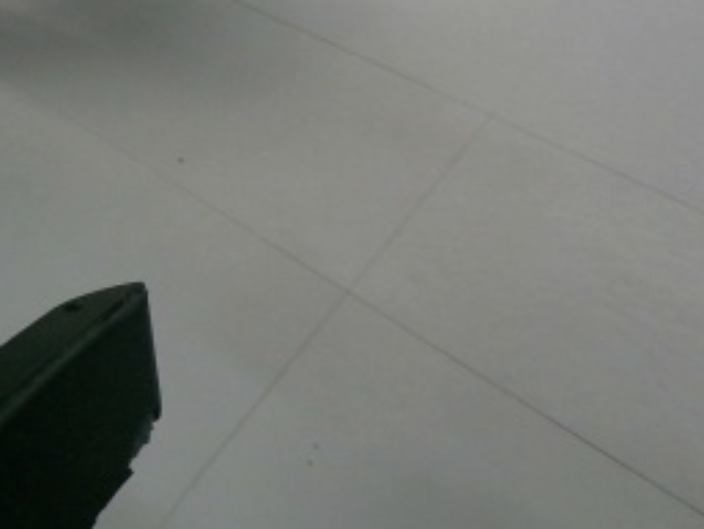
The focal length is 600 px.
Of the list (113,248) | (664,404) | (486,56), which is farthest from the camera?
(486,56)

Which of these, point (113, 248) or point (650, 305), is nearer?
point (650, 305)

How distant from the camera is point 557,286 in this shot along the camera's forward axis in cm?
19.4

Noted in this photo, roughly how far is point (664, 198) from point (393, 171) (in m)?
0.098

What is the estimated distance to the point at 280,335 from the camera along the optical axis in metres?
0.198

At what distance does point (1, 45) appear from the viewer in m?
0.292

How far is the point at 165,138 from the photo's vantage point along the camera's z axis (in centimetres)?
24.9

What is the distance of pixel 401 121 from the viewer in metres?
0.237

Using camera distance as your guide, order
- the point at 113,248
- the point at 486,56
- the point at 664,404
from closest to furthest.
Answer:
1. the point at 664,404
2. the point at 113,248
3. the point at 486,56

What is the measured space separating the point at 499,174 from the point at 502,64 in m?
0.057

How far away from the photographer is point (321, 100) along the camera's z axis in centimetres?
24.8

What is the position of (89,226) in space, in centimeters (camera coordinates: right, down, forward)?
(-9.8, -1.4, 23.2)

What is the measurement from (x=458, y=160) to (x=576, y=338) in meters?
0.081

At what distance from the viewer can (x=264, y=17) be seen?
27.9 centimetres

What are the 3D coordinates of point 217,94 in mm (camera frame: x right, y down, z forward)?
(-56, -72, 257)

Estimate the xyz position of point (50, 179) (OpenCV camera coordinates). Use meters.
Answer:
(-0.119, -0.034, 0.246)

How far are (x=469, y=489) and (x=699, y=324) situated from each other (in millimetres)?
90

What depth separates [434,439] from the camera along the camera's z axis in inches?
6.88

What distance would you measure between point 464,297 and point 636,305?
56 millimetres

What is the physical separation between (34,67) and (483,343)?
23.8 cm

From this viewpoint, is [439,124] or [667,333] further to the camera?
[439,124]

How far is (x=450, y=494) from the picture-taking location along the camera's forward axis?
0.546ft
